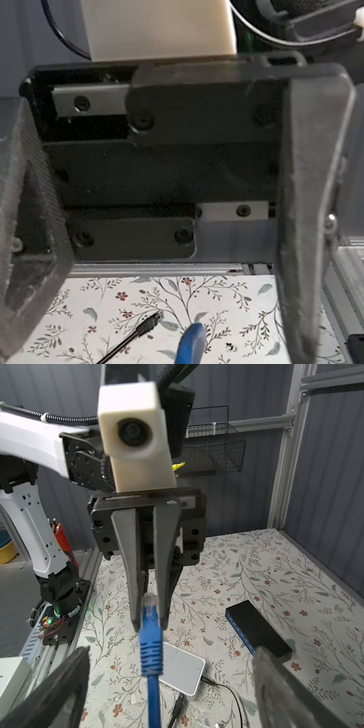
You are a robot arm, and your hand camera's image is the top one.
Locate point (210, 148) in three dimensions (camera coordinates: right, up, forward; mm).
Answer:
(10, 10, 168)

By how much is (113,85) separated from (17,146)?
40 mm

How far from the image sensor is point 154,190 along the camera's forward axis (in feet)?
0.583

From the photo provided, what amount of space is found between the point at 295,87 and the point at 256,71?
0.017 m

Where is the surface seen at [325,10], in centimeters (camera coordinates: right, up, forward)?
(6.3, 6.8, 21.4)

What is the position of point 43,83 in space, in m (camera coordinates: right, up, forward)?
(-0.049, 0.031, 0.169)

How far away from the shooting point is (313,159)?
12.5cm

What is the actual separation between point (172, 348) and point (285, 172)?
18.24 inches

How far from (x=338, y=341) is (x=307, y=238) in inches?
19.98

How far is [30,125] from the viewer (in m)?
0.156

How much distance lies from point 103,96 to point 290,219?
3.22 inches

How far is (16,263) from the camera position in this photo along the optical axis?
6.33 inches

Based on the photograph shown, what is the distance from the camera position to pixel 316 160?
0.410ft

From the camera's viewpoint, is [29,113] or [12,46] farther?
[12,46]

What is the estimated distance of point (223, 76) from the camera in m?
0.151

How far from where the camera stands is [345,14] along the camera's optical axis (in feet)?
0.712

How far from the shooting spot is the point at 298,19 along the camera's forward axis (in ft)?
0.700

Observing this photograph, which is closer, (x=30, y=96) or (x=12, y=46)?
(x=30, y=96)

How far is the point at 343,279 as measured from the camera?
25.96 inches

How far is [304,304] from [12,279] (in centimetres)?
9.7
